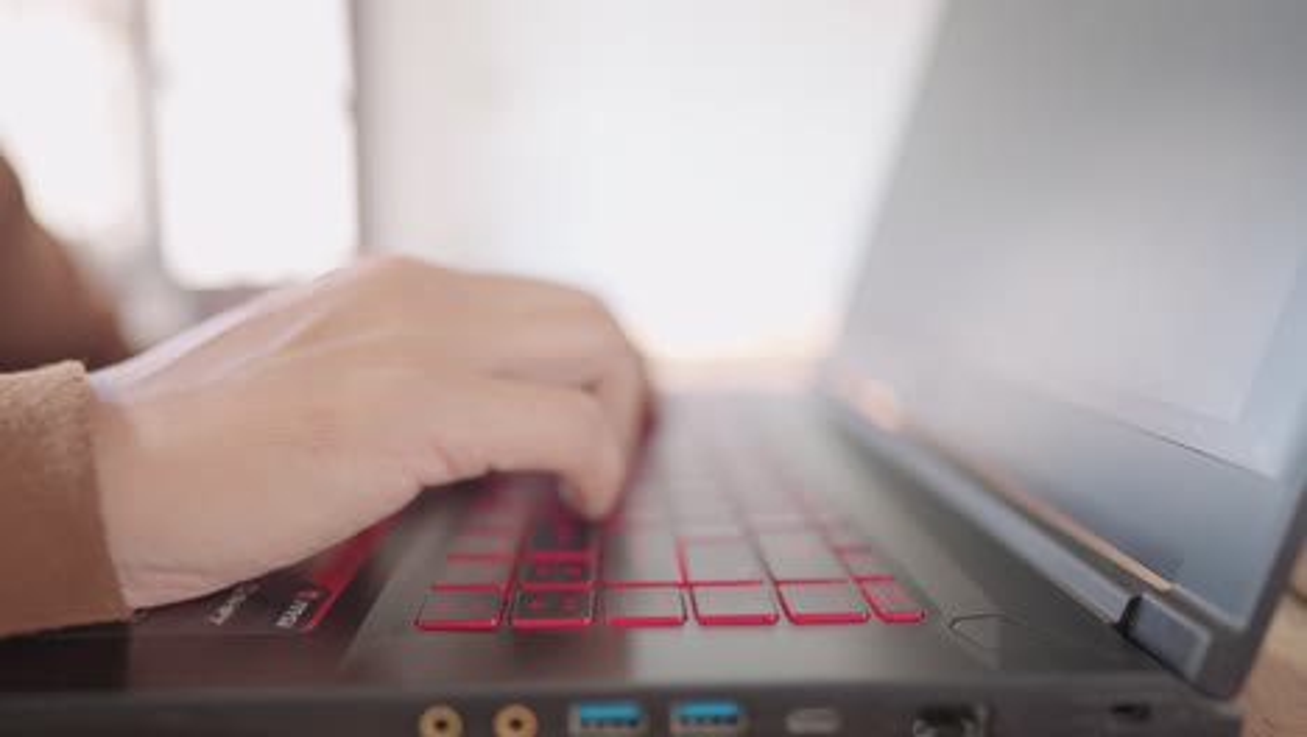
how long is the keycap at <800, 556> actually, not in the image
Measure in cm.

Approx. 2.0 cm.

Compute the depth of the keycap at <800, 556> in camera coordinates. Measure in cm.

Approx. 22.9 cm.

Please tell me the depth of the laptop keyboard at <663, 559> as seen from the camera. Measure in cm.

Approx. 22.7 cm.

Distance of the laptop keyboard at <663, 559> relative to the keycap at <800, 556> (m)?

Approx. 0.031 m.

